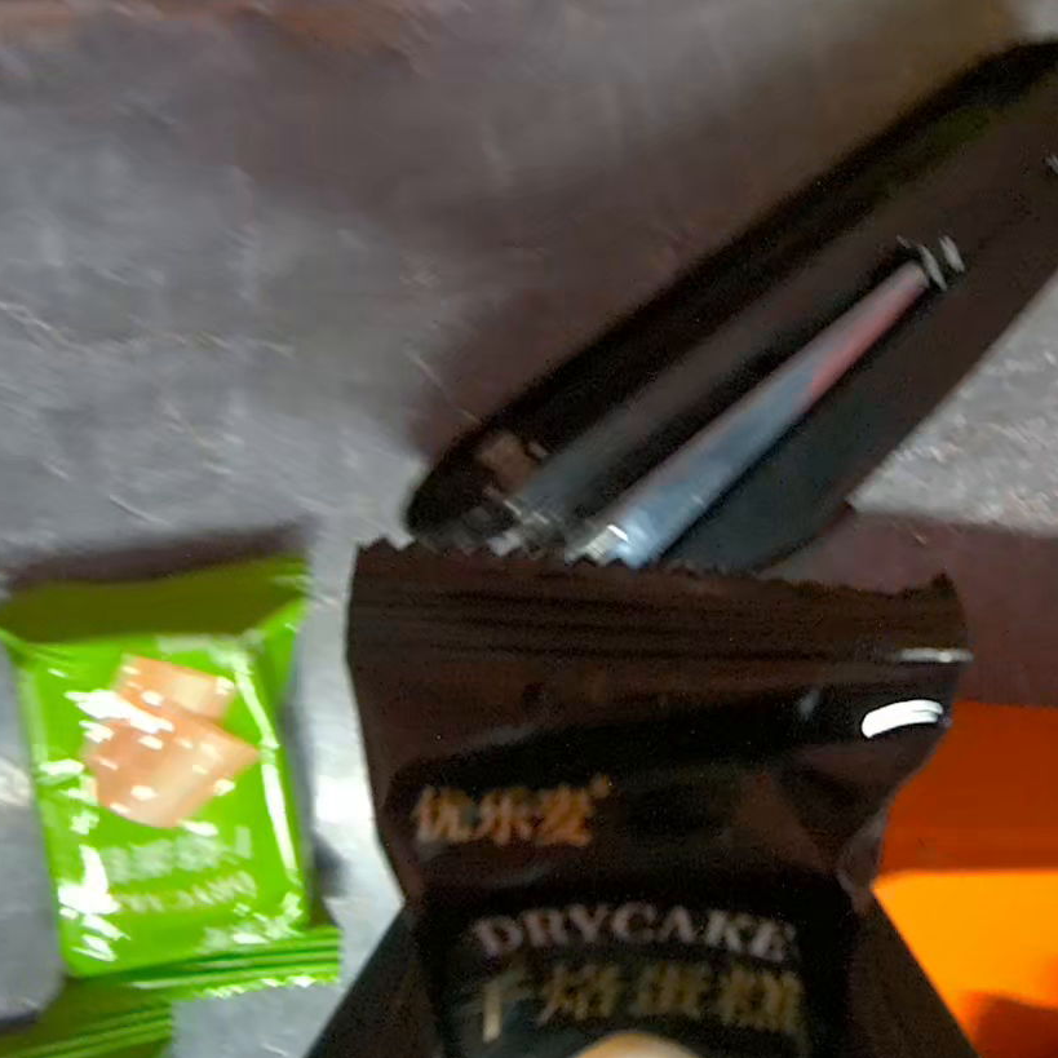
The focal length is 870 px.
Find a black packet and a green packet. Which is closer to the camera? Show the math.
Black packet: pixel (609, 888), depth ≈ 7.2 cm
Green packet: pixel (151, 667), depth ≈ 15.5 cm
Compare the depths: 7.2 < 15.5
Closer to the camera: black packet
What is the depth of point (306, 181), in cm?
15.8
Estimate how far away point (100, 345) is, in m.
0.155
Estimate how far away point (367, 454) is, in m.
0.172
